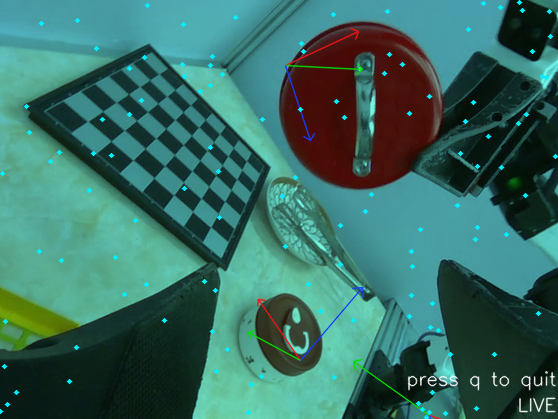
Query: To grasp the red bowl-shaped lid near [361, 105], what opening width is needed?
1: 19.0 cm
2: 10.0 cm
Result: 2: 10.0 cm
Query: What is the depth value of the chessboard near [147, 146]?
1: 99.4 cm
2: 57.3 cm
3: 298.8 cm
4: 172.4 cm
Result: 2: 57.3 cm
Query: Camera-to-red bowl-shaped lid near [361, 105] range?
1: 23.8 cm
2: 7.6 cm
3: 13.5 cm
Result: 1: 23.8 cm
